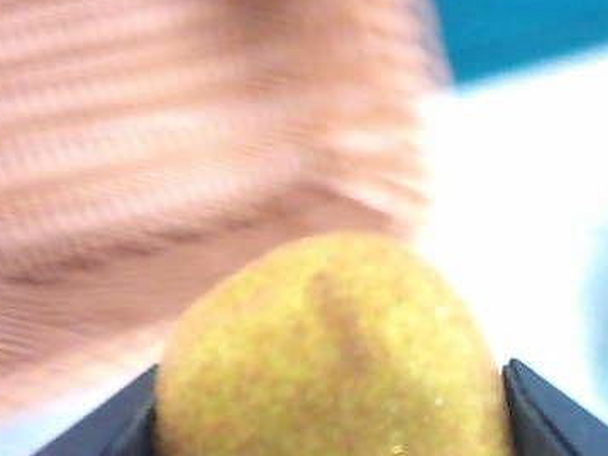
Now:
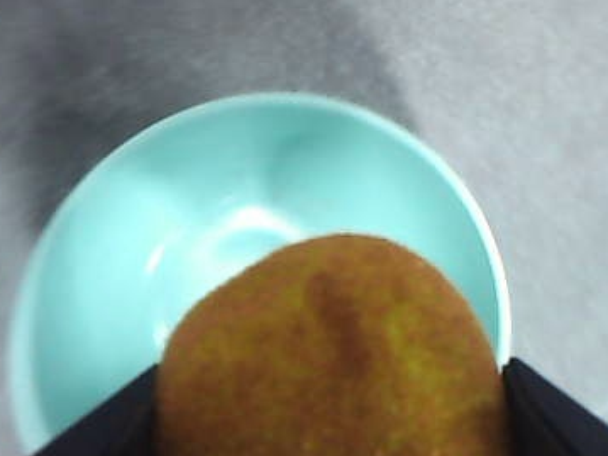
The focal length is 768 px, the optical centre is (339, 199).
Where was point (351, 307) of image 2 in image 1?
moved
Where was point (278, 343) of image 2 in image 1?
moved
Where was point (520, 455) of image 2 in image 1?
on the gripper
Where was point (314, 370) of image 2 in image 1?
moved
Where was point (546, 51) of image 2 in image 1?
out of view
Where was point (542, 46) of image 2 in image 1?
out of view
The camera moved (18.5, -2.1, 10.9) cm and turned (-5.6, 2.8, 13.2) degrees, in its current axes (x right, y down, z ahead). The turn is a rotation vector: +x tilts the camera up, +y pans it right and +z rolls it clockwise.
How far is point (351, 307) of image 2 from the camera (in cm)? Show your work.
Match in image 1: it moved, so can't triangulate
Depth by eye ≈ 10.6 cm
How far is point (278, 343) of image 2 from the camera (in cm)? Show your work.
Match in image 1: it moved, so can't triangulate
Depth by eye ≈ 10.5 cm
